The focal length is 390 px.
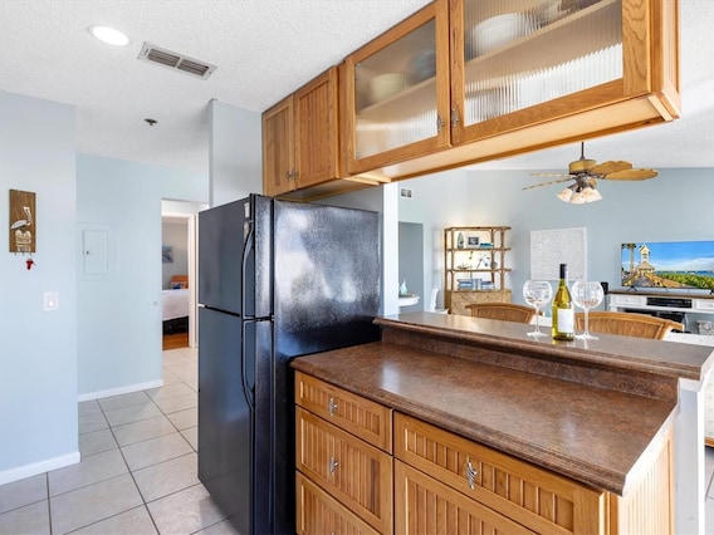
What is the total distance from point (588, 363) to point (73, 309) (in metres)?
3.00

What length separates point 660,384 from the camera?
1.27 m

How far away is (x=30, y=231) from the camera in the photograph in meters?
2.43

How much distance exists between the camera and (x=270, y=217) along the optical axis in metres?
1.79

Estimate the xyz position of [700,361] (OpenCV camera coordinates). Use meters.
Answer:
(1.09, 0.30, 1.26)

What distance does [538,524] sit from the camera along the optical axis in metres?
0.97

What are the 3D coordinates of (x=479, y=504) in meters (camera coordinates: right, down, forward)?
(0.34, 0.65, 1.08)

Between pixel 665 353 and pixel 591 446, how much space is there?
0.65 m

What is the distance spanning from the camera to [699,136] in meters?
4.07

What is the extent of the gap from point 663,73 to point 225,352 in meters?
1.95

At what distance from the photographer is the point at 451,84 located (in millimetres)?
1541

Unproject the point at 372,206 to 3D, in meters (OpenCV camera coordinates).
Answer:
(0.10, -0.39, 2.48)

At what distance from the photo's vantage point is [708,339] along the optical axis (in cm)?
299

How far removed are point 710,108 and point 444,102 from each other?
3.05 metres

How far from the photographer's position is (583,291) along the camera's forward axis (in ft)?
5.35

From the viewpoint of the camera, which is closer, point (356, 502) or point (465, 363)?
point (356, 502)

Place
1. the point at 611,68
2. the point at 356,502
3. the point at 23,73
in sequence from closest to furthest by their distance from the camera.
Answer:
the point at 611,68 → the point at 356,502 → the point at 23,73

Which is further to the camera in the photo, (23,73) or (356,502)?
(23,73)

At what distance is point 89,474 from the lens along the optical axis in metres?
2.45

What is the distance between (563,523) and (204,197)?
4475 mm

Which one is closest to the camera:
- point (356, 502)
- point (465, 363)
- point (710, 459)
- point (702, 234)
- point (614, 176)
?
point (356, 502)

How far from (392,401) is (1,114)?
286 centimetres
